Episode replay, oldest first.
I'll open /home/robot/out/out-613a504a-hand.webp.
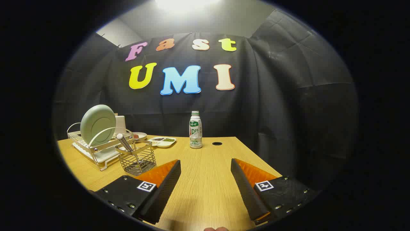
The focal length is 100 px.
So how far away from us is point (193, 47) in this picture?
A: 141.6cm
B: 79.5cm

B: 79.5cm

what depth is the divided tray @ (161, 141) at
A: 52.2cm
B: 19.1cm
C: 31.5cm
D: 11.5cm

A: 52.2cm

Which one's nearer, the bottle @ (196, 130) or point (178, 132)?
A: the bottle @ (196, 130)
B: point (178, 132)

A: the bottle @ (196, 130)

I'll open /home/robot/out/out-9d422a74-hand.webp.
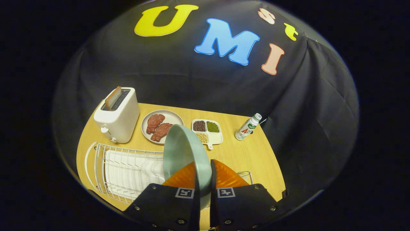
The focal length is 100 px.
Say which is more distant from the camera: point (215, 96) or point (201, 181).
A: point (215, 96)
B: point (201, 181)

A: point (215, 96)

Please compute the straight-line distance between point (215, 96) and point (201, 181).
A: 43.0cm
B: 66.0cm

B: 66.0cm

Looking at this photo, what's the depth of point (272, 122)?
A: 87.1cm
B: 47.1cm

A: 87.1cm

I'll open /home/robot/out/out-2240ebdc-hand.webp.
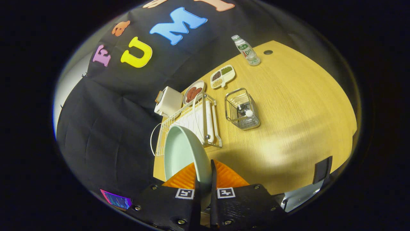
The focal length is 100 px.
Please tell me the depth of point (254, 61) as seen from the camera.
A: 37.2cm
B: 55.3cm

A: 37.2cm

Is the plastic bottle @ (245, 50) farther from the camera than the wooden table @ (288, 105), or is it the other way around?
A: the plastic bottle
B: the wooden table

A: the plastic bottle

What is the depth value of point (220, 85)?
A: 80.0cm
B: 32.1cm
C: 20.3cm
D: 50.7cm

D: 50.7cm

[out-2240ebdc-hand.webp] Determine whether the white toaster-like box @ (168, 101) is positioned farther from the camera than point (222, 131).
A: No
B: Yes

B: Yes

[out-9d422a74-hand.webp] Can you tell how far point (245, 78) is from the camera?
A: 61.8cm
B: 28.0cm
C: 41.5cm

A: 61.8cm

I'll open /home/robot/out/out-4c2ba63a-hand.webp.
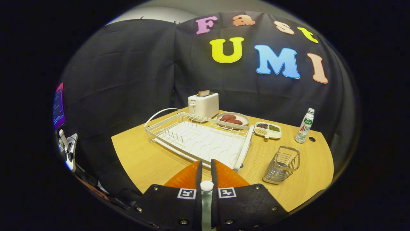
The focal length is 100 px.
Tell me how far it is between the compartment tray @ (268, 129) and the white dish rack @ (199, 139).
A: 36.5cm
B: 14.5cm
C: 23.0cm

A: 36.5cm

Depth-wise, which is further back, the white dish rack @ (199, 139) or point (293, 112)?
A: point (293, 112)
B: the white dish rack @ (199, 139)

A: point (293, 112)

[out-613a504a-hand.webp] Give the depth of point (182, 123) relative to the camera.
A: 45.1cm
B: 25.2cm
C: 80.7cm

C: 80.7cm

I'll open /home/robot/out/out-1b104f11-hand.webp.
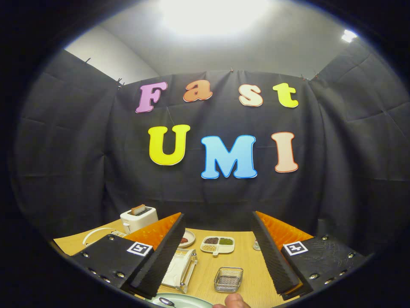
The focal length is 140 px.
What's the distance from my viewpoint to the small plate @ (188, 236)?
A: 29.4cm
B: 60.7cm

B: 60.7cm

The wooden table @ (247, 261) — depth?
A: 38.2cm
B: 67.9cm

A: 38.2cm

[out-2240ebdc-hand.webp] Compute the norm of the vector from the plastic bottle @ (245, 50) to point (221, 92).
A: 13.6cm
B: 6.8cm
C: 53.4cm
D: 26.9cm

D: 26.9cm

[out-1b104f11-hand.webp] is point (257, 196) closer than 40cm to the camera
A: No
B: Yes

A: No

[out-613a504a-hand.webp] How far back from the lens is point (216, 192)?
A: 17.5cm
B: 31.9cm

A: 17.5cm

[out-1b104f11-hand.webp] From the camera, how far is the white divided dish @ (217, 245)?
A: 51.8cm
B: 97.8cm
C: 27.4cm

A: 51.8cm

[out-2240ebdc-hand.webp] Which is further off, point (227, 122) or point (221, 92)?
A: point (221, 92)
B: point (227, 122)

A: point (221, 92)

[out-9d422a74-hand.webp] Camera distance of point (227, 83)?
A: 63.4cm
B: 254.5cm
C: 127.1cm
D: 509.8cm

A: 63.4cm

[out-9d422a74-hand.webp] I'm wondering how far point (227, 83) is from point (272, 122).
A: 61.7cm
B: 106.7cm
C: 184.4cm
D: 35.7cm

A: 61.7cm

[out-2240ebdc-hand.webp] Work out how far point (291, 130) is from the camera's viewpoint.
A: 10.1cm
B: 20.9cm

B: 20.9cm

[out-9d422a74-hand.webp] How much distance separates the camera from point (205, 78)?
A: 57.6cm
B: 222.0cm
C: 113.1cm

A: 57.6cm

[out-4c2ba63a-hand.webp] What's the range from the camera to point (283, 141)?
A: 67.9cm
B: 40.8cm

B: 40.8cm

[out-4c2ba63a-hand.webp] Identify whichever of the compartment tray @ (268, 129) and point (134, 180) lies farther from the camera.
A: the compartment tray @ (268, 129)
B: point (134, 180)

A: the compartment tray @ (268, 129)

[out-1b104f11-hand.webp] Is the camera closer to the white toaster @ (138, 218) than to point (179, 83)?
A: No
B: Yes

B: Yes

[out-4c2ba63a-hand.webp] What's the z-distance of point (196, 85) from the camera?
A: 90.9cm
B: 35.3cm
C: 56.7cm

A: 90.9cm

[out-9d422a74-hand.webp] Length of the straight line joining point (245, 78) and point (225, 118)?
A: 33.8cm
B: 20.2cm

A: 33.8cm

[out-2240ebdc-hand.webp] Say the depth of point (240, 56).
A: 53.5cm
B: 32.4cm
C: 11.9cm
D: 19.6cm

A: 53.5cm

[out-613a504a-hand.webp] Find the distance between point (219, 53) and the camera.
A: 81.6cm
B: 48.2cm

A: 81.6cm

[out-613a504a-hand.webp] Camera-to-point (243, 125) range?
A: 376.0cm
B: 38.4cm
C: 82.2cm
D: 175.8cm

C: 82.2cm

